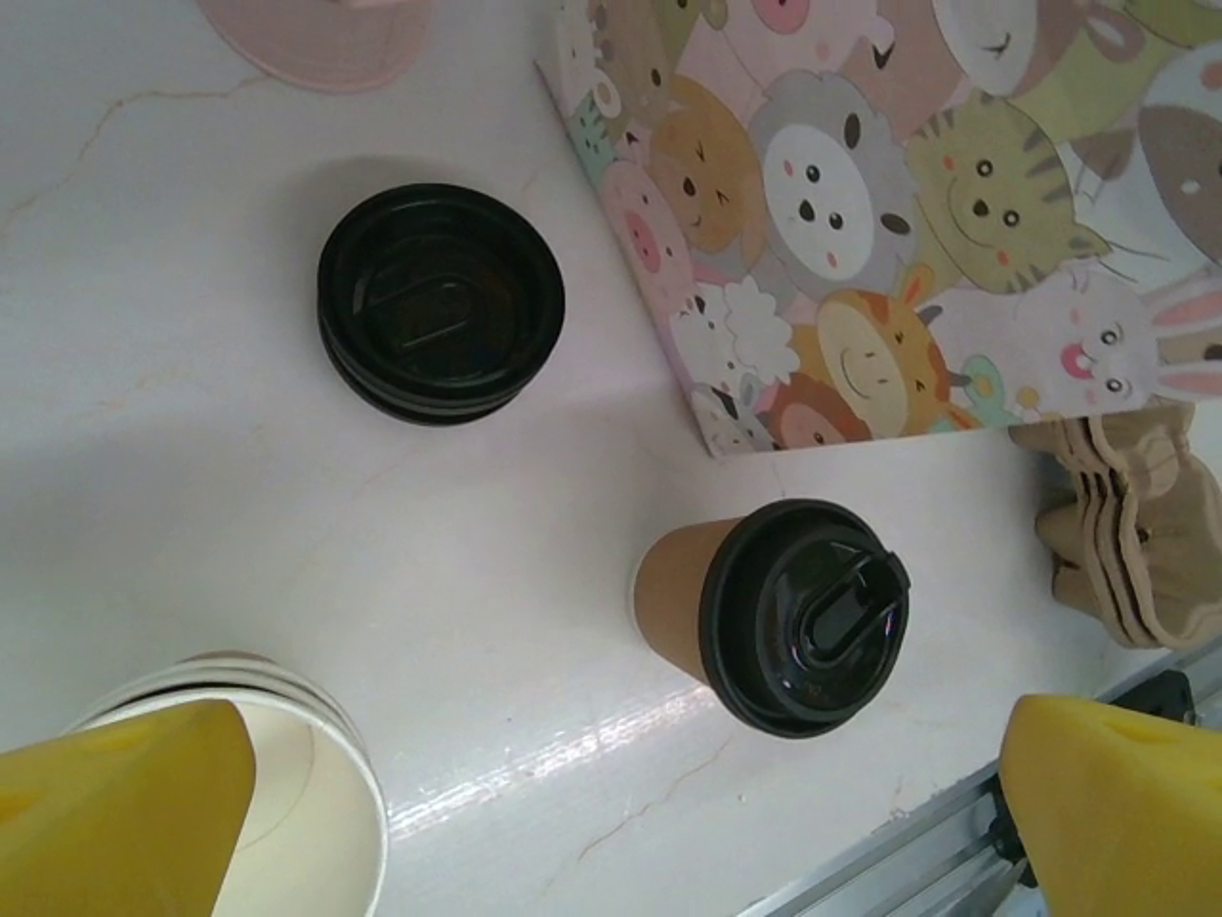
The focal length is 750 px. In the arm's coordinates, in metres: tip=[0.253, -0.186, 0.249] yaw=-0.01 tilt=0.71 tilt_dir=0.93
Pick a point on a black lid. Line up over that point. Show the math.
Black lid: pixel (440, 285)
Where the gripper would land: (364, 601)
Offset right in the image ≈ 0.019 m
Offset up in the image ≈ 0.119 m
Image right, in the arm's axes = (cos(yaw), sin(yaw)) = (cos(-0.01), sin(-0.01)) = (1.000, -0.010)
Image up, in the arm's axes = (-sin(yaw), cos(yaw)) = (0.010, 1.000)
Move = offset right × image right + offset up × image up = 0.019 × (1.000, -0.010) + 0.119 × (0.010, 1.000) = (0.020, 0.119) m
Target = tip + move = (0.253, -0.186) + (0.020, 0.119) = (0.273, -0.067) m
Distance to move = √(0.020² + 0.119²) = 0.121 m
Lined up before moving (within 0.02 m)? 0.121 ≥ 0.02, so no
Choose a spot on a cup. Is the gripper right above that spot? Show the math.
Cup: pixel (312, 849)
Where the gripper would land: (364, 601)
Offset right in the image ≈ -0.022 m
Offset up in the image ≈ -0.070 m
Image right, in the arm's axes = (cos(yaw), sin(yaw)) = (cos(-0.01), sin(-0.01)) = (1.000, -0.010)
Image up, in the arm's axes = (-sin(yaw), cos(yaw)) = (0.010, 1.000)
Move = offset right × image right + offset up × image up = -0.022 × (1.000, -0.010) + (-0.070) × (0.010, 1.000) = (-0.023, -0.070) m
Target = tip + move = (0.253, -0.186) + (-0.023, -0.070) = (0.230, -0.256) m
Distance to move = √((-0.023)² + (-0.070)²) = 0.074 m
Lined up (within 0.02 m)? 0.074 ≥ 0.02, so no
